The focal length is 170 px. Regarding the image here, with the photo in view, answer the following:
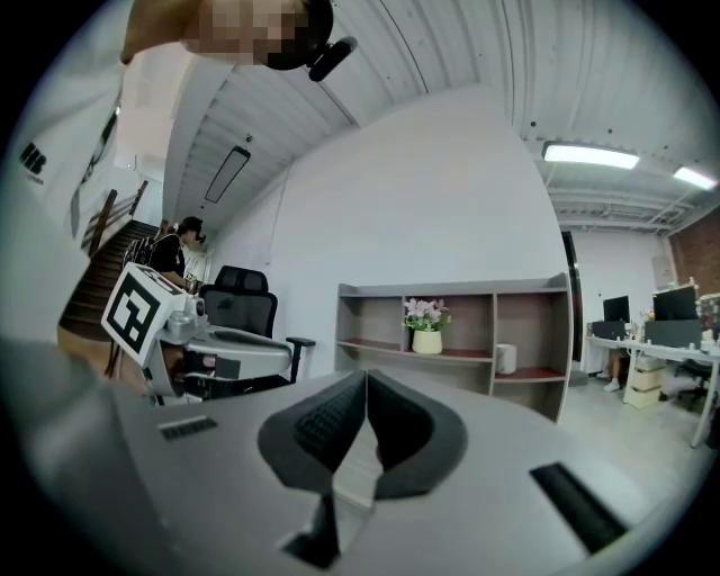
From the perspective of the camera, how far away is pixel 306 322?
105.4 cm

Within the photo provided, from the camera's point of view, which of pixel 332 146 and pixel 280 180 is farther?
pixel 280 180

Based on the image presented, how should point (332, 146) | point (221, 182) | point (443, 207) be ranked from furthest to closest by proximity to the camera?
point (221, 182)
point (332, 146)
point (443, 207)

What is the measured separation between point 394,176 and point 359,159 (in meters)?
0.395

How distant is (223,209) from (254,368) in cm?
374.2

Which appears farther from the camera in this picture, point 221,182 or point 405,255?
point 221,182

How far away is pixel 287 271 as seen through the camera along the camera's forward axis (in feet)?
4.136

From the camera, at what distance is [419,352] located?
0.556 meters

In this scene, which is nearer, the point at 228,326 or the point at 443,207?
the point at 443,207

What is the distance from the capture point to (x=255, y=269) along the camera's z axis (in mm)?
1587

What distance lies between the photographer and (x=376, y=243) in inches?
34.62

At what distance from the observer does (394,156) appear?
912 millimetres

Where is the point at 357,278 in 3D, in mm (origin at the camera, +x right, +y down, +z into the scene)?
(-34, -46, 904)

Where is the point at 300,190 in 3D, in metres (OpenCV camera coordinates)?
(-0.575, -0.886, 1.393)

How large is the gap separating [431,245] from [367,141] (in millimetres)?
1030

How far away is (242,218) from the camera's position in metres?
2.219

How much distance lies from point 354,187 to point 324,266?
0.564 meters

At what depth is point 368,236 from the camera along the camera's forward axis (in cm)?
91.3

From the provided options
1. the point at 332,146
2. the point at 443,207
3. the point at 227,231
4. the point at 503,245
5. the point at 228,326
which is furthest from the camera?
the point at 227,231

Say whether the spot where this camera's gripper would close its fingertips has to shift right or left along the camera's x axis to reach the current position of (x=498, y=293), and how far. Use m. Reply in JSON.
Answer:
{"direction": "right", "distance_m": 0.430}

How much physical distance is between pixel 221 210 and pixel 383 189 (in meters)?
3.344

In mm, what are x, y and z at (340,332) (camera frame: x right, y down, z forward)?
(-107, 208, 762)

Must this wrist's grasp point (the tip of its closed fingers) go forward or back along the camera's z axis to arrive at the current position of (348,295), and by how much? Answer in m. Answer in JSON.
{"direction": "forward", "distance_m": 0.645}

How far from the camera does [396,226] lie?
83.0 centimetres

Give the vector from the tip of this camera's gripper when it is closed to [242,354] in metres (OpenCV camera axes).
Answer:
(-0.103, 0.009, 0.024)

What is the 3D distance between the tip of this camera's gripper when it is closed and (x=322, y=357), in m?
0.944

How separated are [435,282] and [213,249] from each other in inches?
184.60
